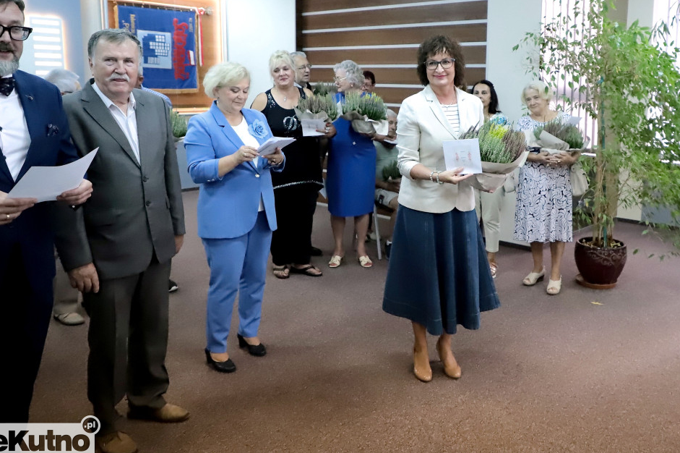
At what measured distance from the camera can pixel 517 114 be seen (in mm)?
6062

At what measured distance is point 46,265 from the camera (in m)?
2.19

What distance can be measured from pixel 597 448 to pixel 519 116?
3952mm

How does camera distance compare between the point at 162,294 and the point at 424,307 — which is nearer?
the point at 162,294

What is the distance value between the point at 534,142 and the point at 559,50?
0.68 meters

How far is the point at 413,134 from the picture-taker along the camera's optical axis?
3149 mm

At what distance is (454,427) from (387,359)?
31.8 inches

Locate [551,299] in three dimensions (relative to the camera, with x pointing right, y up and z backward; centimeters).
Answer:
(153, -53, -469)

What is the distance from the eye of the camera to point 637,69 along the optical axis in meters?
4.34

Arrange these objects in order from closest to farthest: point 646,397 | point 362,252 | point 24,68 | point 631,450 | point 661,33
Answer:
point 631,450, point 646,397, point 661,33, point 362,252, point 24,68

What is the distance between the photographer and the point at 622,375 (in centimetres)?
343

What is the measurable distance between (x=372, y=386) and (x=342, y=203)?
7.94 feet

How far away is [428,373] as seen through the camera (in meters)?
3.38

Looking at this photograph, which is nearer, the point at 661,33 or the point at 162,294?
the point at 162,294

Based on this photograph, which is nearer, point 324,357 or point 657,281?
point 324,357

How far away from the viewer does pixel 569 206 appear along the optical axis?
4.82 metres

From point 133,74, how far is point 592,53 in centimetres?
345

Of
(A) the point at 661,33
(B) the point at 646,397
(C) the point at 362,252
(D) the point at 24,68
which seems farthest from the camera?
(D) the point at 24,68

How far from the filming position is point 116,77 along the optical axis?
240 cm

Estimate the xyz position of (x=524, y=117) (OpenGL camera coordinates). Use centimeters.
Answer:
(140, 83, -492)

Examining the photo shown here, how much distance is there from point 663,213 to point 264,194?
531 cm

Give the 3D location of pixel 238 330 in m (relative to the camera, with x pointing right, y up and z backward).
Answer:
(-0.62, -0.64, -3.99)

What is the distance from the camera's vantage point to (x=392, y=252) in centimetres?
332
